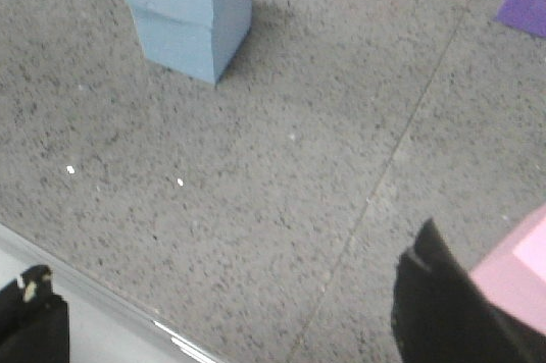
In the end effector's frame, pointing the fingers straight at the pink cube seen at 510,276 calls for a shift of 5.4 in to the right and 2.6 in down.
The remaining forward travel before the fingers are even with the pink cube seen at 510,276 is 4.3 in.
